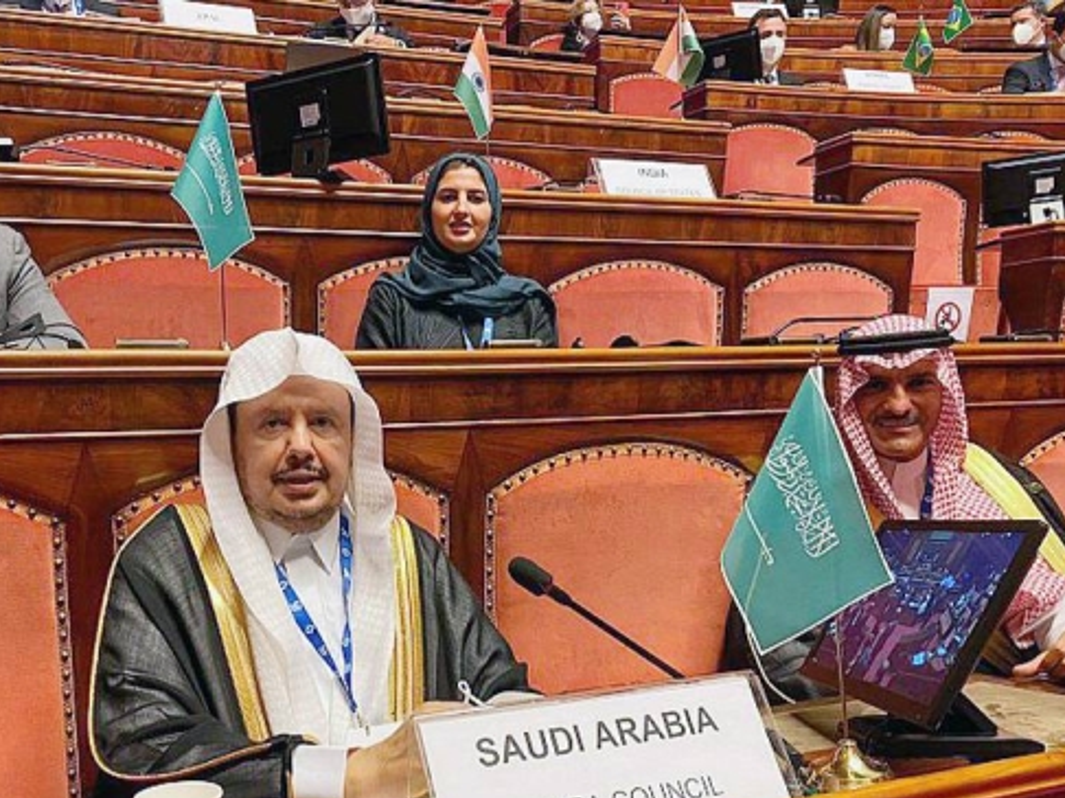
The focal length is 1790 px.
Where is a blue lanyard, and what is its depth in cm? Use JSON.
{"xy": [312, 623], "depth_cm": 188.7}
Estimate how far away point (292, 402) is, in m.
1.913
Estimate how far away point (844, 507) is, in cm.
159.2
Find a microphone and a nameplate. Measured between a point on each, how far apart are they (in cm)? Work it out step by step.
Microphone: pixel (566, 599), depth ≈ 175.0 cm
Nameplate: pixel (597, 766), depth ≈ 144.0 cm
Difference across the image ≈ 11.3 cm
Depth difference = 175.0 - 144.0 = 31.0 cm
Total distance = √(difference across the image² + depth difference²) = √(11.3² + 31.0²) = 33.0 cm
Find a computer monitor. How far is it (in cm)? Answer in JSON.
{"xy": [930, 630], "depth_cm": 168.8}
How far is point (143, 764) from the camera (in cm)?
173.3
